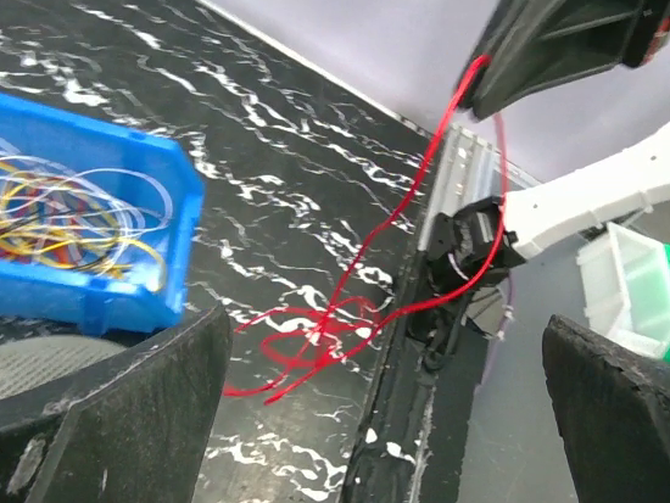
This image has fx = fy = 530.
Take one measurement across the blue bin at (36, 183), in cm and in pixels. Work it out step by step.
Real size ≈ 17.3 cm
Edge pixels: (21, 316), (46, 106)
Size in the image = sqrt((46 - 21)^2 + (316 - 106)^2) = 211 px
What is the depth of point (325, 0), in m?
0.730
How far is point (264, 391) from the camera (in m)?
0.517
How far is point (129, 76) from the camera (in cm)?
60.8
